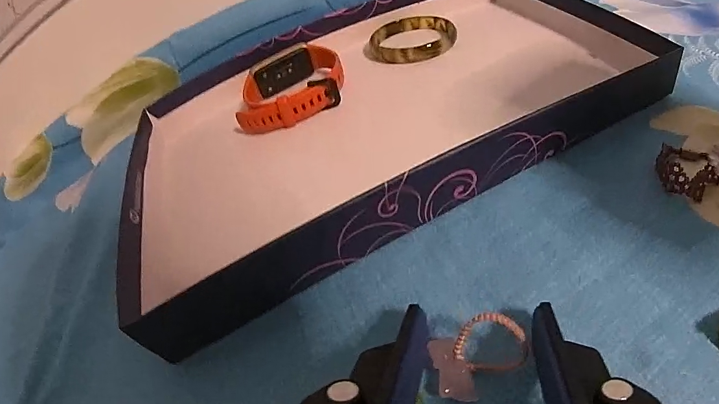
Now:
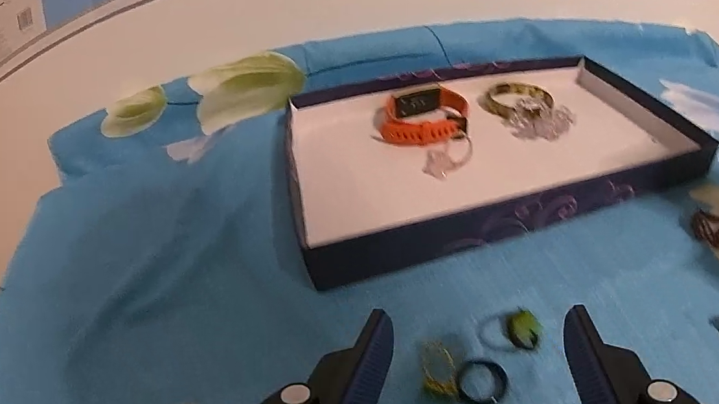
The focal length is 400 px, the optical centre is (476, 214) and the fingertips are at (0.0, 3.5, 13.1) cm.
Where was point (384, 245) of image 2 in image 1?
[223, 294]
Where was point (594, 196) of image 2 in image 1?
[508, 158]
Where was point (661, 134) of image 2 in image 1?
[603, 49]
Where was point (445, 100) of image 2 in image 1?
[318, 60]
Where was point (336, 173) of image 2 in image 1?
[186, 197]
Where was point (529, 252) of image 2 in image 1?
[415, 260]
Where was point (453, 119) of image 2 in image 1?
[316, 84]
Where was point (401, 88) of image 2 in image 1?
[265, 60]
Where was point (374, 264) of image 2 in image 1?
[216, 322]
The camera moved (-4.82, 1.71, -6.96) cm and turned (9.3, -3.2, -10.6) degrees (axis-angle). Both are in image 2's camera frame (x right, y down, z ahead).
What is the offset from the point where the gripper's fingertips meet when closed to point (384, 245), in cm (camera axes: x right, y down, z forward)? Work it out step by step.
Match in image 1: (223, 294)
Lens distortion: too large to triangulate
Estimated depth: about 18.3 cm
Right of the camera = (x - centre x) * depth / focal length = (384 - 476) * 18.3 / 400 = -4.2 cm
Down from the camera = (y - centre y) * depth / focal length = (245 - 214) * 18.3 / 400 = 1.4 cm
Offset = (right, down, depth) - fingertips = (-4.2, 1.4, 18.3) - (0.0, 3.5, 13.1) = (-4.2, -2.1, 5.2) cm
Would closing now pinch that exact spot? no
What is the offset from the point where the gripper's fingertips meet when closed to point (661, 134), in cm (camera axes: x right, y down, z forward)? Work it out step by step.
Match in image 1: (603, 49)
Lens distortion: too large to triangulate
Estimated depth: about 31.7 cm
Right of the camera: about 16.0 cm
Down from the camera: about -6.9 cm
Offset = (right, down, depth) - fingertips = (16.0, -6.9, 31.7) - (0.0, 3.5, 13.1) = (16.0, -10.4, 18.6) cm
Would closing now pinch that exact spot? no
